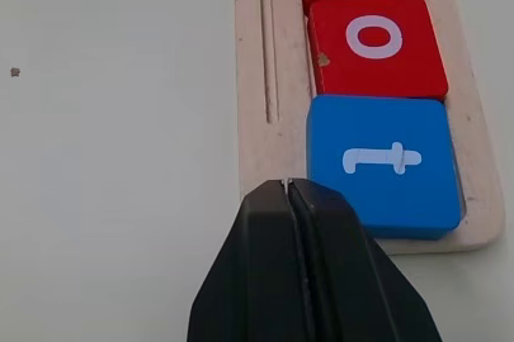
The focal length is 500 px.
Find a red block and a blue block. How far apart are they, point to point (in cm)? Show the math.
Red block: pixel (375, 48), depth ≈ 13.7 cm
Blue block: pixel (377, 150), depth ≈ 12.0 cm
Gap in the image plane ≈ 2.8 cm
Depth gap = 13.7 − 12.0 = 1.7 cm
Straight-line distance = √(gap in the image plane² + depth gap²) = √(2.8² + 1.7²) = 3.3 cm
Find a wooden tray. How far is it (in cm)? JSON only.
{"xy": [276, 80], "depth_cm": 14.5}
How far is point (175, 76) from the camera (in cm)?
14.7
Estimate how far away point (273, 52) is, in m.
0.149
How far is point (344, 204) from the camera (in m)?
0.079
